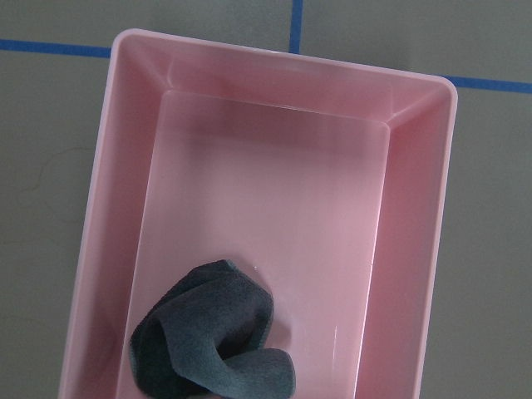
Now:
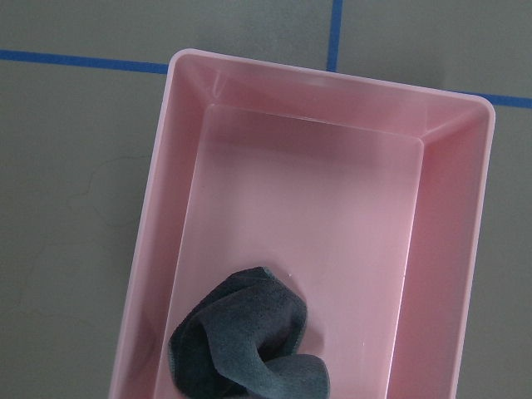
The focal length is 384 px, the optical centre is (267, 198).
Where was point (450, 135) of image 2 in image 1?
[414, 118]
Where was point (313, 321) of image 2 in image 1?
[280, 314]
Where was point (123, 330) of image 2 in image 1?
[70, 332]
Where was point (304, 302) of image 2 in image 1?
[270, 295]
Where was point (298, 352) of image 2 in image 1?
[264, 346]
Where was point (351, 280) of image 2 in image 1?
[318, 271]
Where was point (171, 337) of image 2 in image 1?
[132, 336]
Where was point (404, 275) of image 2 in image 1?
[372, 264]
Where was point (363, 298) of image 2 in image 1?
[331, 289]
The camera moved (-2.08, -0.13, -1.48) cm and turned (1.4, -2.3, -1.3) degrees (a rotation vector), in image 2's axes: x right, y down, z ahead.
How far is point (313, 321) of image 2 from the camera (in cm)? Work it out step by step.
In image 1: (280, 314)
Lens distortion: small
With the camera's turn undone = (280, 314) rotated by (-1.4, 2.3, 1.3) degrees = (293, 325)
Parallax in x = 293 − 313 = -20 px
Pixels from centre = 293 − 267 = 26 px
Depth = (focal length × move right − pixels from centre × move ahead) ÷ parallax = (384 × (-2.08) − 26 × (-1.48)) ÷ (-20) = (-798.72 − (-38.48)) ÷ (-20) = -760.24 ÷ (-20) = 38.0 cm
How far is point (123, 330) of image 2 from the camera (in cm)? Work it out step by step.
In image 1: (70, 332)
Lens distortion: small
With the camera's turn undone = (70, 332) rotated by (-1.4, 2.3, 1.3) degrees = (84, 336)
Parallax in x = 84 − 123 = -39 px
Pixels from centre = 84 − 267 = -183 px
Depth = (focal length × move right − pixels from centre × move ahead) ÷ parallax = (384 × (-2.08) − (-183) × (-1.48)) ÷ (-39) = (-798.72 − 270.84) ÷ (-39) = -1069.56 ÷ (-39) = 27.4 cm
